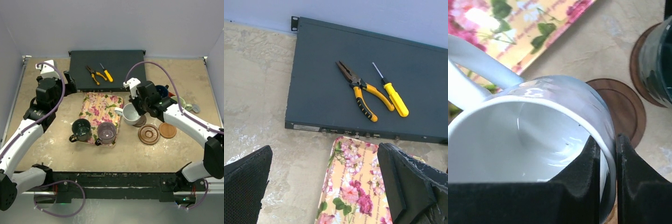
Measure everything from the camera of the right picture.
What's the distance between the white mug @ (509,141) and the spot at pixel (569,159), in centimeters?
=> 4 centimeters
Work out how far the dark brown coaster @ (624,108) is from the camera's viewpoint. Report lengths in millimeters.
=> 249 millimeters
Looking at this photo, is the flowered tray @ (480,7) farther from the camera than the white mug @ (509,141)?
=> yes
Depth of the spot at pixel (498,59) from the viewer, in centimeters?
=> 25 centimeters
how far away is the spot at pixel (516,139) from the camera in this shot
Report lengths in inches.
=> 7 inches
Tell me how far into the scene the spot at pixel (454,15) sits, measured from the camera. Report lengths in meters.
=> 0.25 meters
